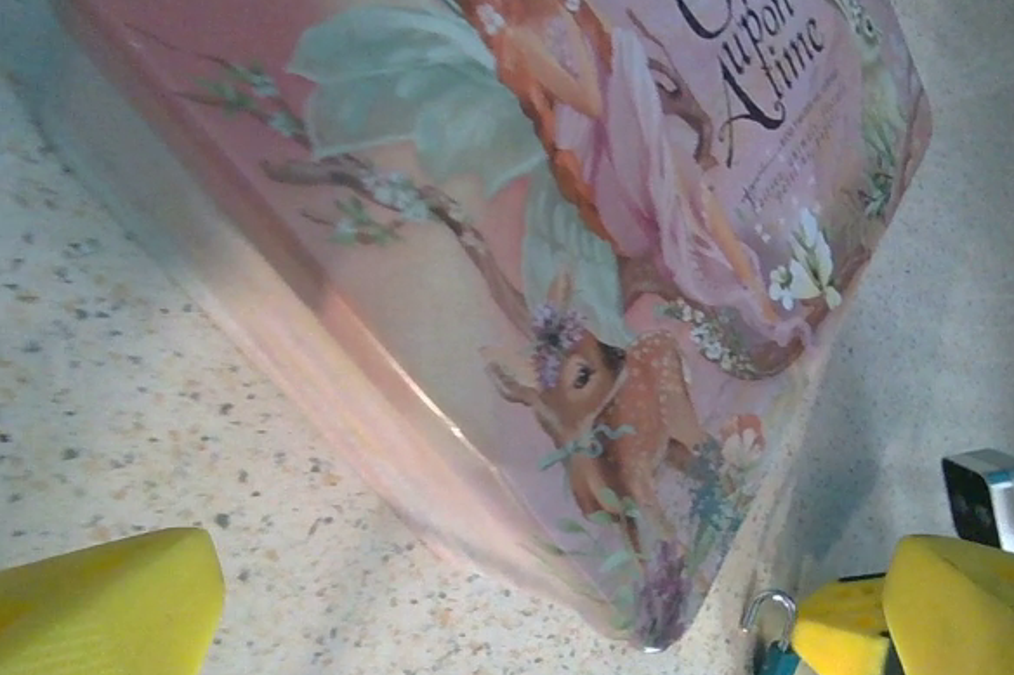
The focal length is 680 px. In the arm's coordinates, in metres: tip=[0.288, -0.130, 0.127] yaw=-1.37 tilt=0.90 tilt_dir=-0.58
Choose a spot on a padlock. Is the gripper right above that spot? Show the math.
Padlock: at (775, 674)
Going straight down, the gripper lands at: (266, 484)
Gap right in the picture ≈ 0.226 m
Gap up in the picture ≈ -0.102 m
Picture right, in the arm's axes = (cos(yaw), sin(yaw)) = (cos(-1.37), sin(-1.37)) = (0.199, -0.980)
Picture up, in the arm's axes = (-sin(yaw), cos(yaw)) = (0.980, 0.199)
Move = gap right × picture right + gap up × picture up = 0.226 × (0.199, -0.980) + (-0.102) × (0.980, 0.199) = (-0.055, -0.242) m
New position = tip + move = (0.288, -0.130) + (-0.055, -0.242) = (0.233, -0.372) m
Distance to move = √((-0.055)² + (-0.242)²) = 0.248 m
Lined up (within 0.02 m)? 0.248 ≥ 0.02, so no
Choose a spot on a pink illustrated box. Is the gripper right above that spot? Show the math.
Pink illustrated box: at (535, 184)
Going straight down, the gripper lands at: (266, 484)
Gap right in the picture ≈ 0.020 m
Gap up in the picture ≈ 0.065 m
Picture right, in the arm's axes = (cos(yaw), sin(yaw)) = (cos(-1.37), sin(-1.37)) = (0.199, -0.980)
Picture up, in the arm's axes = (-sin(yaw), cos(yaw)) = (0.980, 0.199)
Move = gap right × picture right + gap up × picture up = 0.020 × (0.199, -0.980) + 0.065 × (0.980, 0.199) = (0.068, -0.007) m
New position = tip + move = (0.288, -0.130) + (0.068, -0.007) = (0.356, -0.137) m
Distance to move = √(0.068² + (-0.007)²) = 0.068 m
Lined up (within 0.02 m)? 0.068 ≥ 0.02, so no
